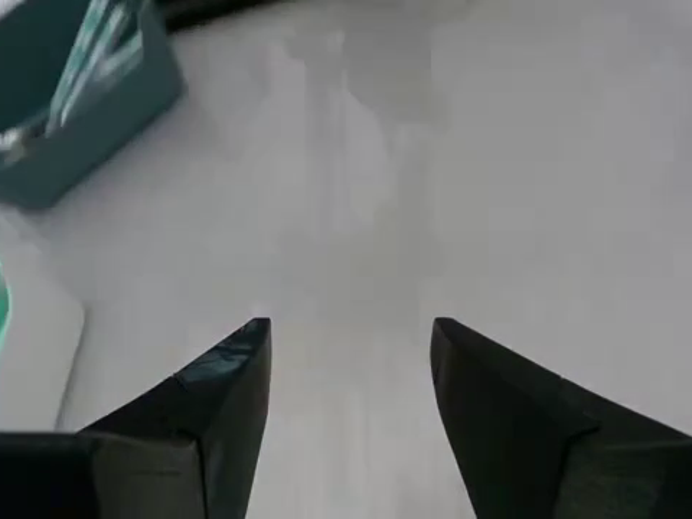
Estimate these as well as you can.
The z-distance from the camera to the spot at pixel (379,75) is 338mm.
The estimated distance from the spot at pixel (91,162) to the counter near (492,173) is 280mm.
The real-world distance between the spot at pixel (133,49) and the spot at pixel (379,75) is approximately 181mm.
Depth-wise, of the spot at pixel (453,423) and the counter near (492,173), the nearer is the spot at pixel (453,423).
